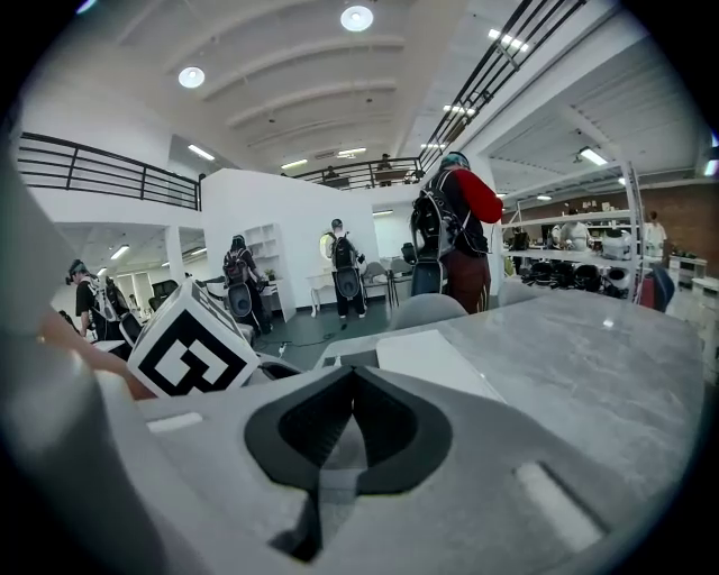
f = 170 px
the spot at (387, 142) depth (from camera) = 16.2 feet
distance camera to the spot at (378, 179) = 15.0 feet
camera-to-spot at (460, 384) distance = 0.6 feet
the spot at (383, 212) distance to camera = 17.0 feet
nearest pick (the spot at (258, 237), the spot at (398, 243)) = the spot at (258, 237)
